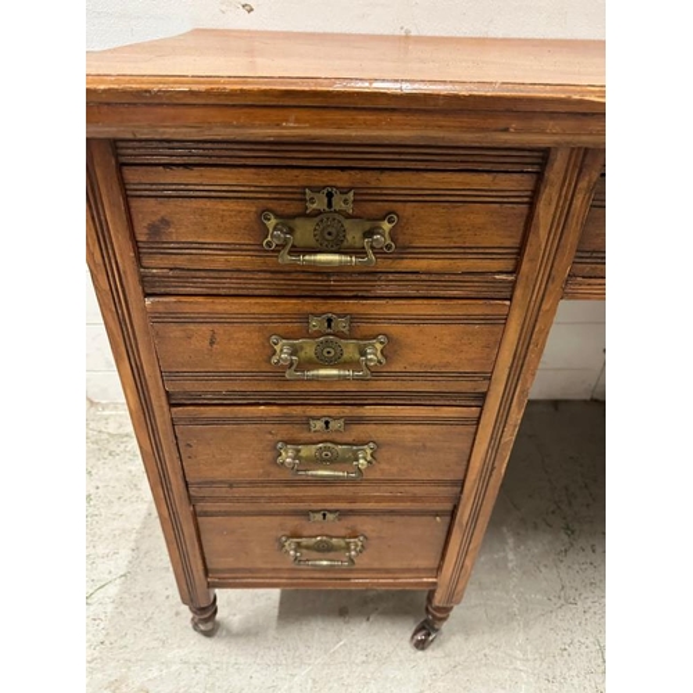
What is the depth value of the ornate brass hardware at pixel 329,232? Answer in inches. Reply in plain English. The ornate brass hardware at pixel 329,232 lies at roughly 28.8 in from the camera.
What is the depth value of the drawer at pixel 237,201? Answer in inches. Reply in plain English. The drawer at pixel 237,201 lies at roughly 28.5 in from the camera.
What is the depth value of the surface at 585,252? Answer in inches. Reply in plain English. The surface at 585,252 lies at roughly 30.7 in from the camera.
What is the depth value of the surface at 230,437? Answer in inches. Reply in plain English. The surface at 230,437 lies at roughly 34.3 in from the camera.
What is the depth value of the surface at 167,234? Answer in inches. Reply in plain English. The surface at 167,234 lies at roughly 29.1 in from the camera.
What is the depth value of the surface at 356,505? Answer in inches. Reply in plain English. The surface at 356,505 lies at roughly 37.0 in from the camera.
